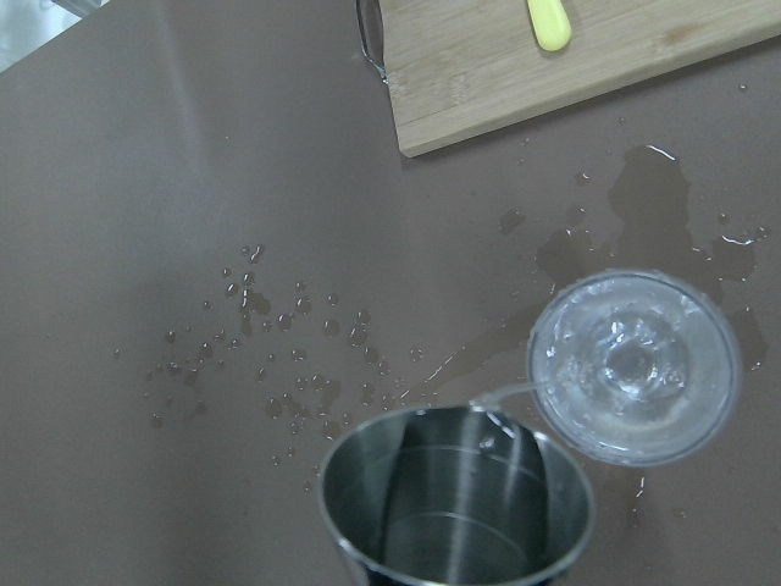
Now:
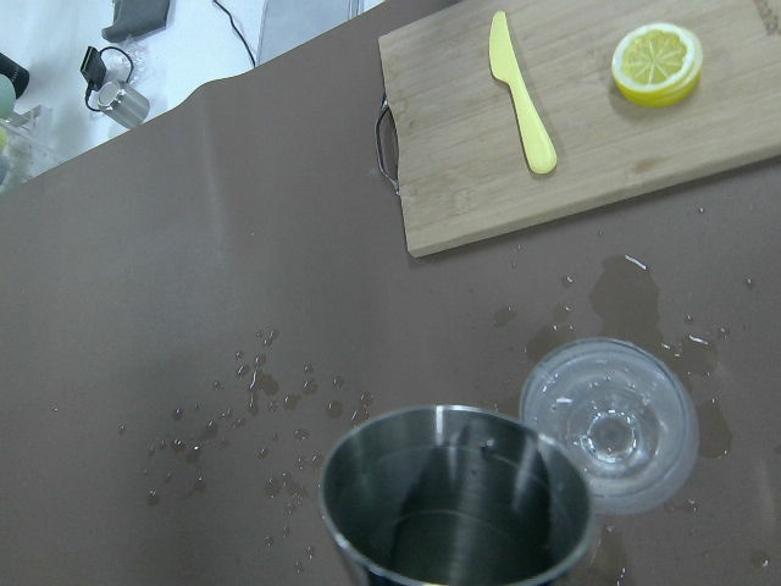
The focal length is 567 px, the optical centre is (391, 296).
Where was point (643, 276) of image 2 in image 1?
[671, 169]
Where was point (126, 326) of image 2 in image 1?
[106, 246]
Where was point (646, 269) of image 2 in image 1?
[674, 161]
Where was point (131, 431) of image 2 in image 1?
[125, 356]
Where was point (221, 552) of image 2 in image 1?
[229, 472]
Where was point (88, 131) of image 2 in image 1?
[40, 24]
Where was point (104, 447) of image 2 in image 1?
[101, 372]
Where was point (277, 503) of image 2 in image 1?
[280, 425]
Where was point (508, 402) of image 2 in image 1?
[516, 317]
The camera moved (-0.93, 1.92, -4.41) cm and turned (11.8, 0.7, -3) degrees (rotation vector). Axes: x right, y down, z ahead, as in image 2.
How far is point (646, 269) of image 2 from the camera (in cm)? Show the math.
In image 1: (674, 161)
Lens distortion: small
Without the rotation = (674, 161) rotated by (-11.8, -0.7, 3) degrees = (662, 295)
Shift in y = 295 - 269 = 26 px
Pixels from centre = 295 - 296 = -1 px
Depth = (focal length · move down - pixels from centre · move ahead) / shift = (567 · 1.92 - (-1) · (-4.41)) / 26 = (1088.64 - 4.41) / 26 = 1084.23 / 26 = 41.7 cm
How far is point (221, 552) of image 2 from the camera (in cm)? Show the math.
In image 1: (229, 472)
Lens distortion: small
Without the rotation = (229, 472) rotated by (-11.8, -0.7, 3) degrees = (193, 602)
Shift in y = 602 - 552 = 50 px
Pixels from centre = 602 - 296 = 306 px
Depth = (focal length · move down - pixels from centre · move ahead) / shift = (567 · 1.92 - 306 · (-4.41)) / 50 = (1088.64 - (-1349.46)) / 50 = 2438.1 / 50 = 48.8 cm
